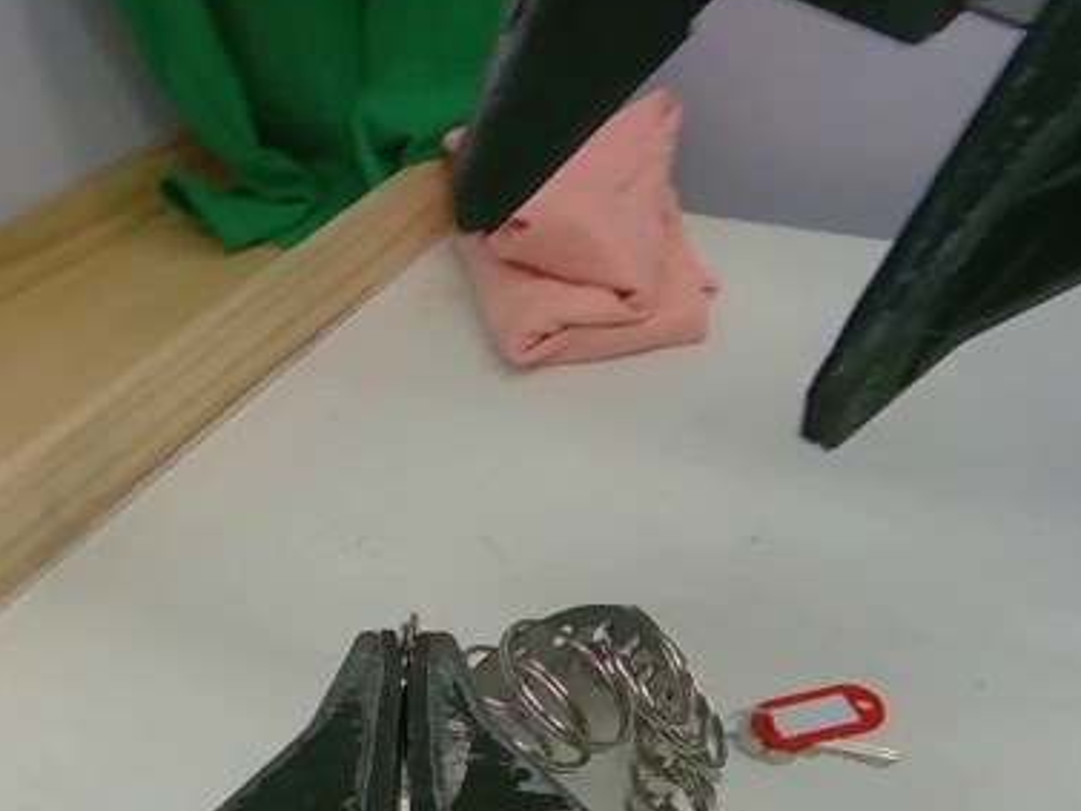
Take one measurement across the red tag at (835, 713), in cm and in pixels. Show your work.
True span ≈ 4.9 cm
Edges: (755, 732), (884, 703)
Apparent span = √((884 - 755)² + (732 - 703)²) = 132 px
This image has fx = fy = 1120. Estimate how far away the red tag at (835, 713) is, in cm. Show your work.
Depth = focal length · true span / apparent span = 1120 · 4.9 / 132 = 41.6 cm
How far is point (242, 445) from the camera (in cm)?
57.2
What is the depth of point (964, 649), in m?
0.412
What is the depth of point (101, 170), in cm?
78.6
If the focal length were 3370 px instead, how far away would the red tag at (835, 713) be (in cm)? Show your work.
Depth = focal length · true span / apparent span = 3370 · 4.9 / 132 = 125.1 cm
